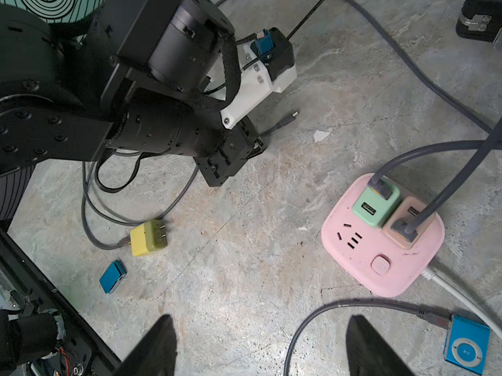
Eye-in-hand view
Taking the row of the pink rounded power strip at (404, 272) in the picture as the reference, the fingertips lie below it.
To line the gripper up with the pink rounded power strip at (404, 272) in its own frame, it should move 14.1 centimeters right and 11.0 centimeters down.
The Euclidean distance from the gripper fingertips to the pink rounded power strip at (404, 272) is 22.6 centimeters.
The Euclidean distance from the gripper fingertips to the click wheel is 26.7 centimeters.
